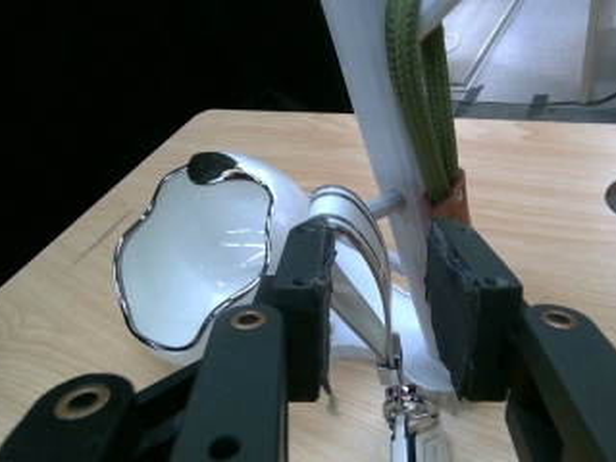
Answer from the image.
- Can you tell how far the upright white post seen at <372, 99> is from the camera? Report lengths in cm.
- 13 cm
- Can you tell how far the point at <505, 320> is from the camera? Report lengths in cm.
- 7 cm
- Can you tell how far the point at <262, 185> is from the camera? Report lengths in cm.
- 24 cm
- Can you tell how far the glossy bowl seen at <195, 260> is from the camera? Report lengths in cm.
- 32 cm
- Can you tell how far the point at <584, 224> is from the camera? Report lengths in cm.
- 27 cm
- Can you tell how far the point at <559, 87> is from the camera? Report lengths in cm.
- 142 cm
